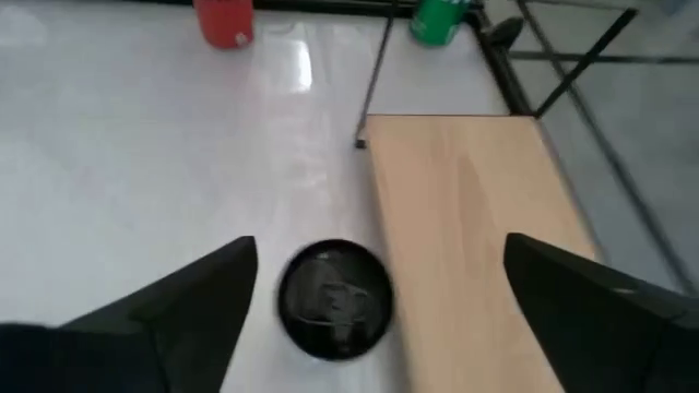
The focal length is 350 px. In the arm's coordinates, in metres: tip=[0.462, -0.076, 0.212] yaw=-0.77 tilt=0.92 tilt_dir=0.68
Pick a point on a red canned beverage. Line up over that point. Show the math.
Red canned beverage: at (224, 15)
Spot straight below the gripper: (320, 351)
Offset right in the picture ≈ -0.129 m
Offset up in the picture ≈ 0.334 m
Picture right, in the arm's axes = (cos(yaw), sin(yaw)) = (cos(-0.77), sin(-0.77)) = (0.718, -0.696)
Picture up, in the arm's axes = (-sin(yaw), cos(yaw)) = (0.696, 0.718)
Move = offset right * picture right + offset up * picture up = -0.129 * (0.718, -0.696) + 0.334 * (0.696, 0.718) = (0.140, 0.330) m
New position = tip + move = (0.462, -0.076) + (0.140, 0.330) = (0.602, 0.254) m
Length of the move = sqrt(0.140^2 + 0.330^2) = 0.358 m
Lined up already (within 0.02 m)? 0.358 >= 0.02, so no
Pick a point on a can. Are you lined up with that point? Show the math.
Can: at (438, 15)
Spot straight below the gripper: (320, 351)
Offset right in the picture ≈ 0.128 m
Offset up in the picture ≈ 0.395 m
Picture right, in the arm's axes = (cos(yaw), sin(yaw)) = (cos(-0.77), sin(-0.77)) = (0.718, -0.696)
Picture up, in the arm's axes = (-sin(yaw), cos(yaw)) = (0.696, 0.718)
Move = offset right * picture right + offset up * picture up = 0.128 * (0.718, -0.696) + 0.395 * (0.696, 0.718) = (0.367, 0.195) m
New position = tip + move = (0.462, -0.076) + (0.367, 0.195) = (0.829, 0.119) m
Length of the move = sqrt(0.367^2 + 0.195^2) = 0.416 m
Lined up (within 0.02 m)? 0.416 >= 0.02, so no
